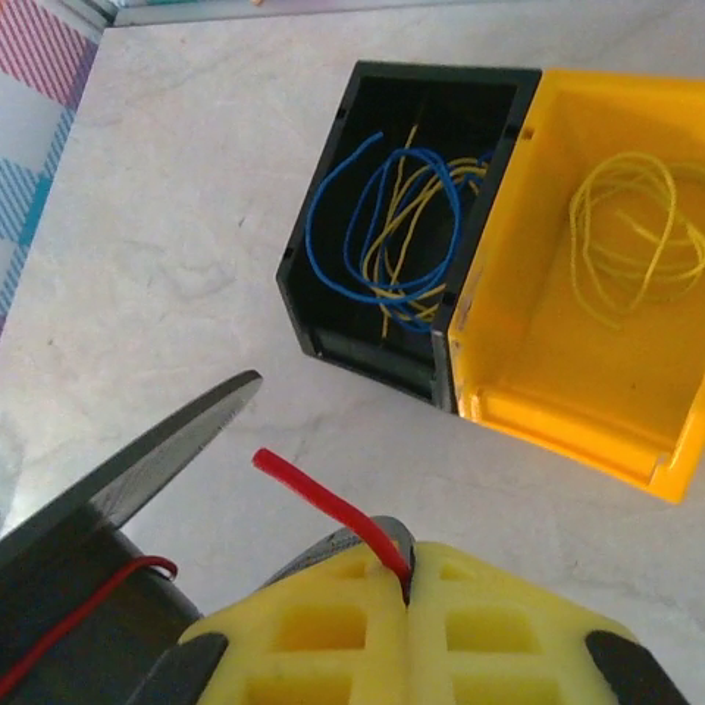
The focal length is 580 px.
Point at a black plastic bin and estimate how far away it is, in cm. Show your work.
Position in the image: (469, 110)
Endpoints: (358, 371), (436, 67)
Size in pixels = √((436 − 358)² + (371 − 67)²) = 314 px
Real size ≈ 18.1 cm
Depth = focal length × real size ÷ size in pixels = 580 × 18.1 ÷ 314 = 33.4 cm
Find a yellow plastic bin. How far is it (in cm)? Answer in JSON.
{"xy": [626, 397], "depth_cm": 30.8}
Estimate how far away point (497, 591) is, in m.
0.073
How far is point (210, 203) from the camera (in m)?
0.500
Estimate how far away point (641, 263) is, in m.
0.305
